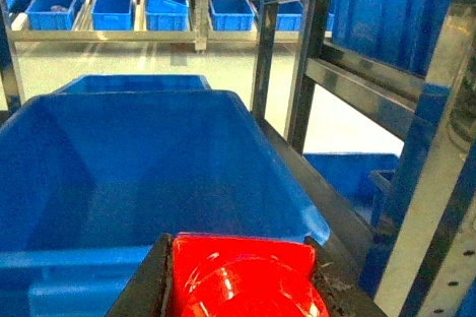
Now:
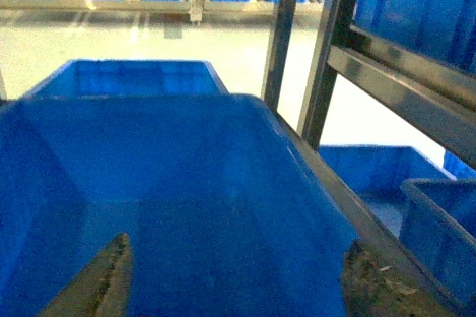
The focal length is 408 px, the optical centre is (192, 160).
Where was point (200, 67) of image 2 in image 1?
[195, 80]
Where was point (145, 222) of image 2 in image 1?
[142, 196]
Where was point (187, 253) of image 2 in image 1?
[175, 217]
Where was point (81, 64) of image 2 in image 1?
[91, 78]
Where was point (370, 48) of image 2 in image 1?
[339, 59]
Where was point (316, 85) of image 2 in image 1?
[297, 95]
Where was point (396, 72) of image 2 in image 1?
[357, 76]
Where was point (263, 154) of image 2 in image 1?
[235, 134]
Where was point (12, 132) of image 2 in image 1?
[37, 118]
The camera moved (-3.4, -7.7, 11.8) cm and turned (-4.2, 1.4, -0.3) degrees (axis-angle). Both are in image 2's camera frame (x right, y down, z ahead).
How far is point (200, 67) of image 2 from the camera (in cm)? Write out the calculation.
In image 1: (195, 80)
Lens distortion: small
With the camera's turn undone = (195, 80) rotated by (4.2, -1.4, 0.3) degrees = (185, 48)
Parallax in y = 48 − 67 = -19 px
Pixels from centre = 48 − 160 = -112 px
Depth = (focal length × move down − pixels from centre × move ahead) / parallax = (408 × (-7.7) − (-112) × 11.8) / (-19) = (-3141.6 − (-1321.6)) / (-19) = -1820 / (-19) = 95.8 cm
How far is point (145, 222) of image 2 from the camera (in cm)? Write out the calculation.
In image 1: (142, 196)
Lens distortion: small
With the camera's turn undone = (142, 196) rotated by (4.2, -1.4, 0.3) degrees = (132, 166)
Parallax in y = 166 − 222 = -56 px
Pixels from centre = 166 − 160 = 6 px
Depth = (focal length × move down − pixels from centre × move ahead) / parallax = (408 × (-7.7) − 6 × 11.8) / (-56) = (-3141.6 − 70.8) / (-56) = -3212.4 / (-56) = 57.4 cm
